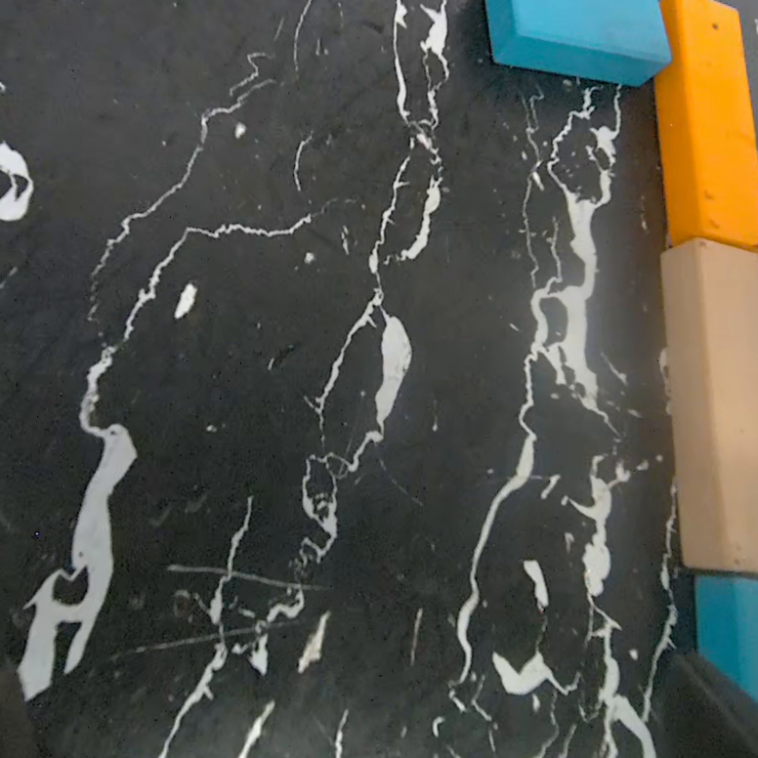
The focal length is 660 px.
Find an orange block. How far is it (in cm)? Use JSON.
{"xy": [712, 201], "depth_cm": 20.6}
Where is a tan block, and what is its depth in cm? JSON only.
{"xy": [738, 511], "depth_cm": 17.9}
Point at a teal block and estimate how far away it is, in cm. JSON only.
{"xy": [575, 19], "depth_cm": 20.5}
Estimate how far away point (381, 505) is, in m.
0.16
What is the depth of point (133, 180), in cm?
15.9
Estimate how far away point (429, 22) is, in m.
0.20
